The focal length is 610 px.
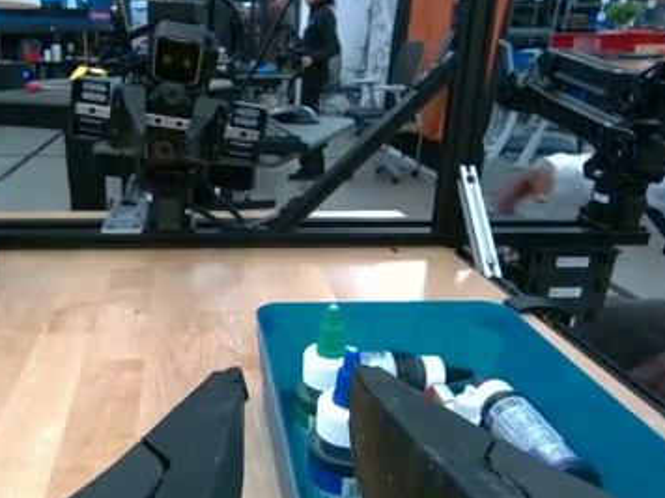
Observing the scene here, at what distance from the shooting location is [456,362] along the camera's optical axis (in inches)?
19.00

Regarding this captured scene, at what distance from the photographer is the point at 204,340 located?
1.696ft

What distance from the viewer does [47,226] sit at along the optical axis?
0.746 meters

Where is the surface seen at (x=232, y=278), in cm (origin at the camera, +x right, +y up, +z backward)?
(-11.1, -3.3, -65.7)

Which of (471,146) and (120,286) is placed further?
(471,146)

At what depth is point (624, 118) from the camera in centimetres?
78.3

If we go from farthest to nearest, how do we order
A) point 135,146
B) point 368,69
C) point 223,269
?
point 368,69, point 223,269, point 135,146

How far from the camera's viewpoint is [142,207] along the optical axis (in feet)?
2.639

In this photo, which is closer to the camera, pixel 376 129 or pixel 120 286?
pixel 120 286

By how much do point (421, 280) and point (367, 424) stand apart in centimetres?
61.2

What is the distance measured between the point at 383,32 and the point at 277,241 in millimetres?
4546

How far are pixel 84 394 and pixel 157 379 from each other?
0.056m

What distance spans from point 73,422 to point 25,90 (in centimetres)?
101.0

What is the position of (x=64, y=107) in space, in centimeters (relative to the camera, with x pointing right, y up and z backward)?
(-49.6, 26.5, -106.8)

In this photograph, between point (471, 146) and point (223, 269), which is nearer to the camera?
point (223, 269)

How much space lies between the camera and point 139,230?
0.739 meters

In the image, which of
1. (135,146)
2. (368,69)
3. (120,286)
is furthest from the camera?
(368,69)

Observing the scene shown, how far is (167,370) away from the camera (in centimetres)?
46.3

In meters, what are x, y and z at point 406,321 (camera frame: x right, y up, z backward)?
(0.053, -0.055, -0.467)

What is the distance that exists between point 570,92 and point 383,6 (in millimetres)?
4422

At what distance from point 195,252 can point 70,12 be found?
97.8 centimetres

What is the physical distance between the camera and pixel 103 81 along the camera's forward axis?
53.5cm

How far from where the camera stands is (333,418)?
0.864ft
